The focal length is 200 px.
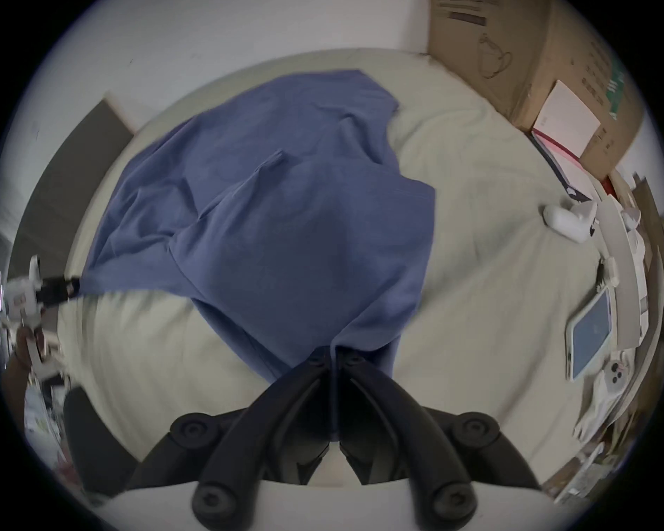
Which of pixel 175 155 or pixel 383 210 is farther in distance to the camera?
pixel 175 155

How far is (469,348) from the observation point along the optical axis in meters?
0.12

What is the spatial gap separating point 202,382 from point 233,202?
161mm

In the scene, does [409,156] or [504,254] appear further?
[409,156]

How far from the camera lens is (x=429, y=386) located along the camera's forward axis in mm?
110

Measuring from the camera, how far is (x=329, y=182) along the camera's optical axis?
168 millimetres

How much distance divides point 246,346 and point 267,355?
0.057 feet

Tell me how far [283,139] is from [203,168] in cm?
11.1

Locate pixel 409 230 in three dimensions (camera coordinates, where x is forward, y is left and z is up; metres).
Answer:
(0.149, -0.062, 0.028)

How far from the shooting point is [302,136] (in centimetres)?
20.0

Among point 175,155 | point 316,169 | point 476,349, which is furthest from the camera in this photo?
point 175,155

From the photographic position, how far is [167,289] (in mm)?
148

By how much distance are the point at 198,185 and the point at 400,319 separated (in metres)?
0.26

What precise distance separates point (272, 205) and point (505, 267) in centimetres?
21.2

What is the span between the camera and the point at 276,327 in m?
0.13

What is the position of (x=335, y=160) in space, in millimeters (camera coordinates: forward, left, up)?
(176, -3, 103)

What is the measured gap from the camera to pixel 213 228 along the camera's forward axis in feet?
0.52

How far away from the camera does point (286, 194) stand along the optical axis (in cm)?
16.7

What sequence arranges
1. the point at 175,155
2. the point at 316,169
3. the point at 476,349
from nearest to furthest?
1. the point at 476,349
2. the point at 316,169
3. the point at 175,155

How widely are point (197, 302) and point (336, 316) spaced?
0.12 meters

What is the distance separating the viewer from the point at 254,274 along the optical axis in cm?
14.7

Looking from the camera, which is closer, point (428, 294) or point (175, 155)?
point (428, 294)

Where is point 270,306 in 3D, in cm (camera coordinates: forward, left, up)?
(13.9, 4.5, -3.0)
